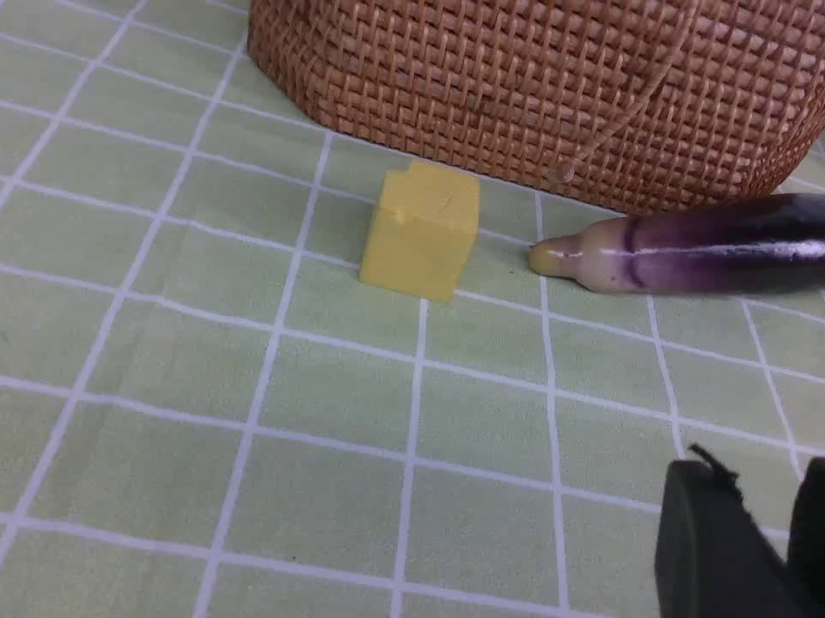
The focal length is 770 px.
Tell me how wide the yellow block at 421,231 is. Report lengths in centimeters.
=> Looks like 3.5 centimeters.
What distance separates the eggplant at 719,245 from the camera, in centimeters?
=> Somewhere near 30.4 centimeters.
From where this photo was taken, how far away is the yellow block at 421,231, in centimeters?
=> It's about 25.9 centimeters away.
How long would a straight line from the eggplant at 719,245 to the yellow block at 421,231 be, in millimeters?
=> Best guess: 123 millimeters.
